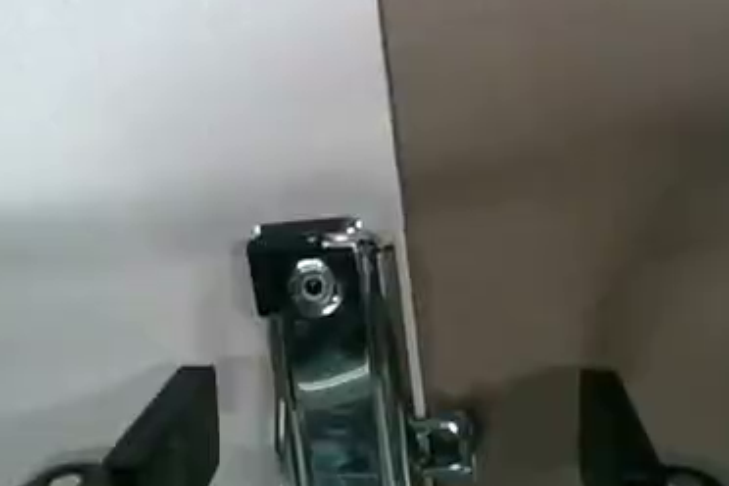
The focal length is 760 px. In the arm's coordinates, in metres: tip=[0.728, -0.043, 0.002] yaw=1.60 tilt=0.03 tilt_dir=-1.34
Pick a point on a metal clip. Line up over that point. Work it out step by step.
Metal clip: at (353, 447)
Where the gripper would land: (402, 392)
Gap right in the image ≈ -0.009 m
Gap up in the image ≈ -0.006 m
Image right, in the arm's axes = (cos(yaw), sin(yaw)) = (cos(1.60), sin(1.60)) = (-0.029, 1.000)
Image up, in the arm's axes = (-sin(yaw), cos(yaw)) = (-1.000, -0.029)
Move = gap right · image right + gap up · image up = -0.009 · (-0.029, 1.000) + (-0.006) · (-1.000, -0.029) = (0.006, -0.009) m
Target = tip + move = (0.728, -0.043) + (0.006, -0.009) = (0.734, -0.052) m
Length of the move = √(0.006² + (-0.009)²) = 0.011 m
Lined up before moving (within 0.02 m)? 0.011 < 0.02, so yes
